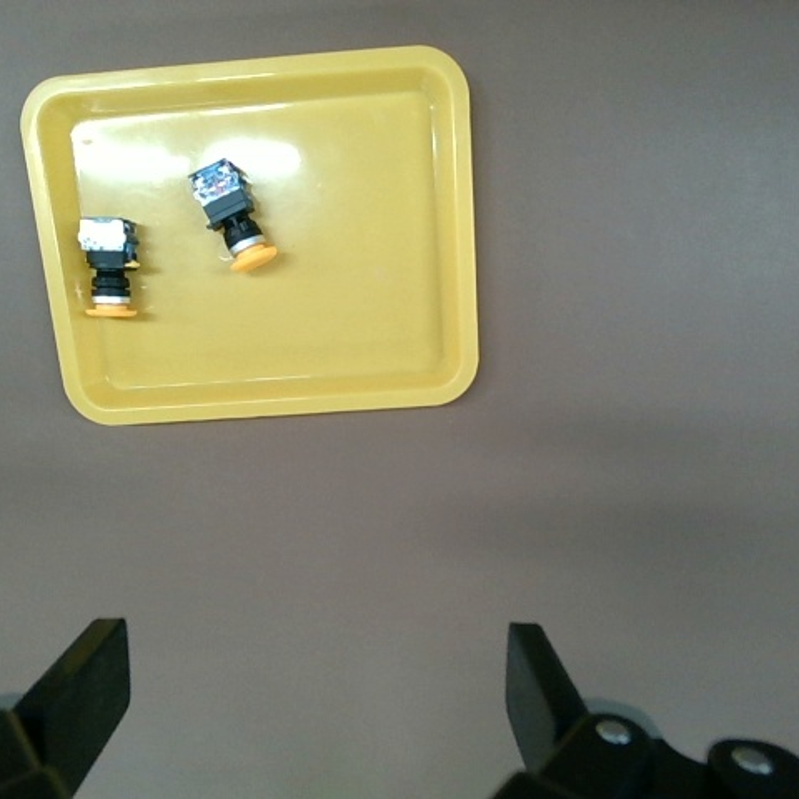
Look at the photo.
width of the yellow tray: 33.4 centimetres
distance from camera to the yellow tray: 50.3 centimetres
